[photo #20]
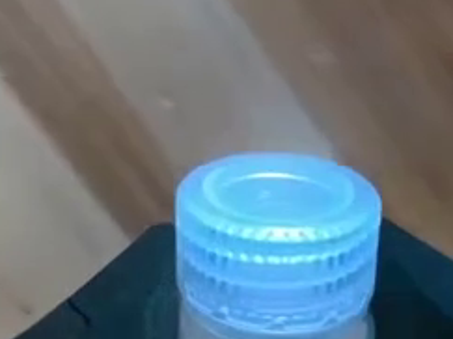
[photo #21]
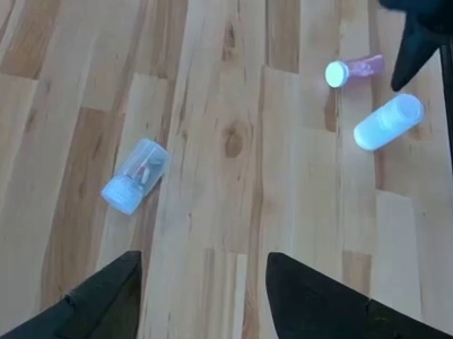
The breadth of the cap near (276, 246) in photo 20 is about 2.8 cm.
